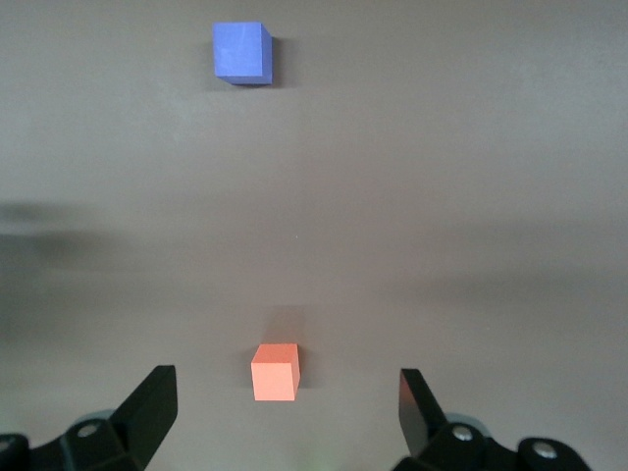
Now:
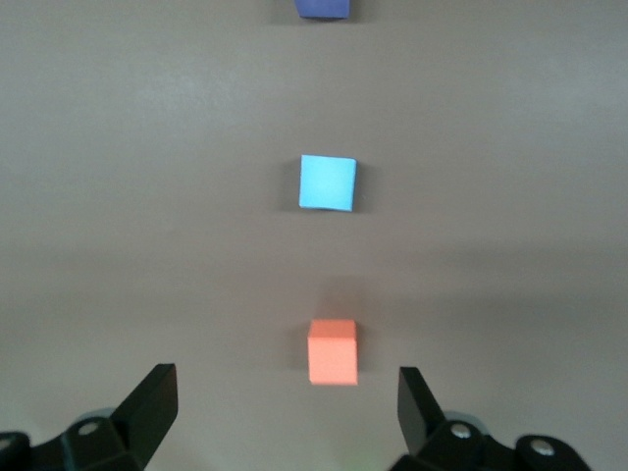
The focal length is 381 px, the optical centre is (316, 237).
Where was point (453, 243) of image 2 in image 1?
[379, 275]
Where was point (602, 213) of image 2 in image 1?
[509, 245]
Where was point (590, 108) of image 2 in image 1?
[490, 155]
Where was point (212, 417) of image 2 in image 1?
[179, 429]
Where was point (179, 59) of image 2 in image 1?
[129, 122]
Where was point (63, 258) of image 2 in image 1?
[41, 295]
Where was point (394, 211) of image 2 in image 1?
[325, 248]
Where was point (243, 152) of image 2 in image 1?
[190, 201]
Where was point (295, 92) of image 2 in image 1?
[231, 148]
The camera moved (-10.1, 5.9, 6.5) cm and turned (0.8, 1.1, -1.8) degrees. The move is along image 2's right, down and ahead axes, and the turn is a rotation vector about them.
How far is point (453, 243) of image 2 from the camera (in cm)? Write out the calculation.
Same point in image 1: (379, 275)
Lens distortion: small
Without the rotation = (379, 275) rotated by (-0.8, -1.1, 1.8) degrees = (370, 282)
Parallax in x = 370 − 453 = -83 px
Pixels from centre = 370 − 316 = 54 px
Depth = (focal length × move right − pixels from centre × move ahead) ÷ parallax = (381 × (-10.1) − 54 × 6.5) ÷ (-83) = (-3848.1 − 351) ÷ (-83) = -4199.1 ÷ (-83) = 50.6 cm
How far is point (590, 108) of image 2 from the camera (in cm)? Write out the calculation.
Same point in image 1: (490, 155)
Lens distortion: small
Without the rotation = (490, 155) rotated by (-0.8, -1.1, 1.8) degrees = (483, 167)
Parallax in x = 483 − 590 = -107 px
Pixels from centre = 483 − 316 = 167 px
Depth = (focal length × move right − pixels from centre × move ahead) ÷ parallax = (381 × (-10.1) − 167 × 6.5) ÷ (-107) = (-3848.1 − 1085.5) ÷ (-107) = -4933.6 ÷ (-107) = 46.1 cm
